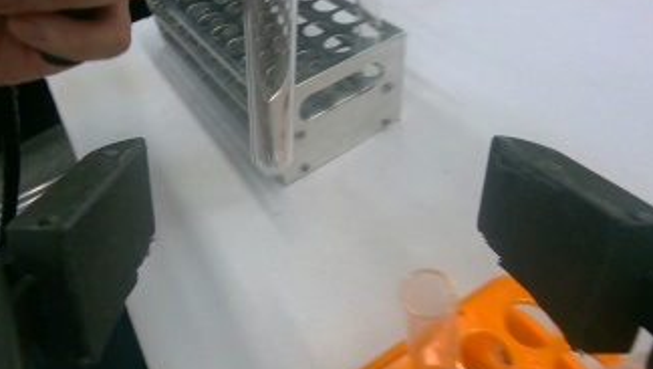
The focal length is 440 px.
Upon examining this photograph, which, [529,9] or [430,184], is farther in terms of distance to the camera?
[529,9]

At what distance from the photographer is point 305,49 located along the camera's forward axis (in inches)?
10.60

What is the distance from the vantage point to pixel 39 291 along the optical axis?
0.065 metres

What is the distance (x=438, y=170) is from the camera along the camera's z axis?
29.3cm

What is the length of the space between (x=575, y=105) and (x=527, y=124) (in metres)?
0.039

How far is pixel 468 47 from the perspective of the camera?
1.239ft

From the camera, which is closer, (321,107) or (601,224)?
(601,224)

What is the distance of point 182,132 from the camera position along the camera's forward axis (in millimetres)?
339

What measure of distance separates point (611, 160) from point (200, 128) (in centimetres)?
28.3

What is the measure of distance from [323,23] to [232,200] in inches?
5.21

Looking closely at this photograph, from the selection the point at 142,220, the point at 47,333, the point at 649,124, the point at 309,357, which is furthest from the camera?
the point at 649,124

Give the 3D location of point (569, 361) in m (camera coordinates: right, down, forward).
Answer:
(0.087, 0.064, 0.168)

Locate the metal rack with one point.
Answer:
(303, 55)

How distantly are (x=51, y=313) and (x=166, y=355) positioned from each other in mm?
179

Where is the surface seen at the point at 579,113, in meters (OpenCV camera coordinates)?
(0.173, -0.049, 0.315)

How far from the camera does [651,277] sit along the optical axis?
7.5 cm

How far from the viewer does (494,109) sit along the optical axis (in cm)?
32.6

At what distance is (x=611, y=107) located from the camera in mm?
316
